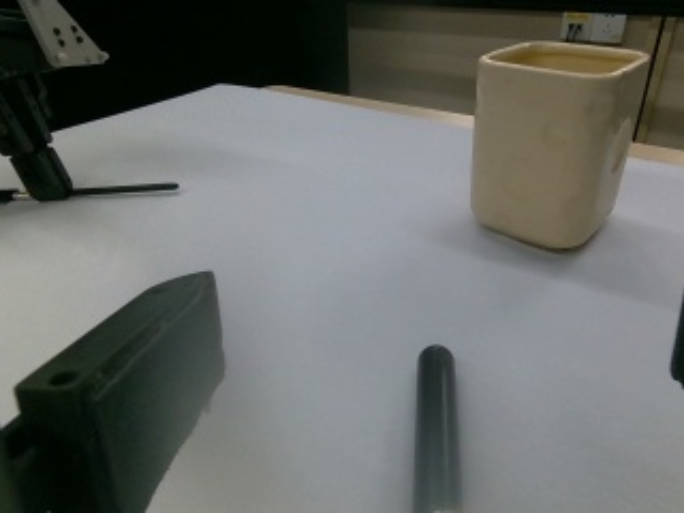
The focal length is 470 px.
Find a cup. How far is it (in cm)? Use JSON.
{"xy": [558, 90], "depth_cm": 23.9}
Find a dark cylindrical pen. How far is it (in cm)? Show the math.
Location: (437, 469)
Endpoints: (417, 429), (456, 429)
Apparent span = 456 - 417 = 39 px
Physical span ~ 1.4 cm
Depth = focal length * physical span / apparent span = 470 * 1.4 / 39 = 16.9 cm
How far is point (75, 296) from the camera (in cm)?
27.0
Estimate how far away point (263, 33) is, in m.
1.13
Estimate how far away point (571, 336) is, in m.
0.23
